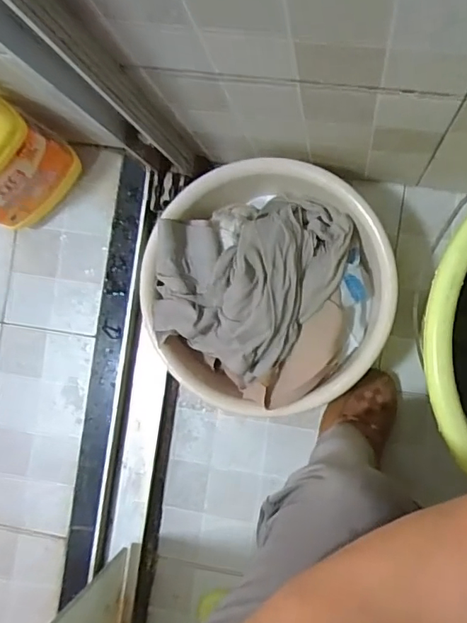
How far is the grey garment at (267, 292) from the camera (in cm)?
64.4
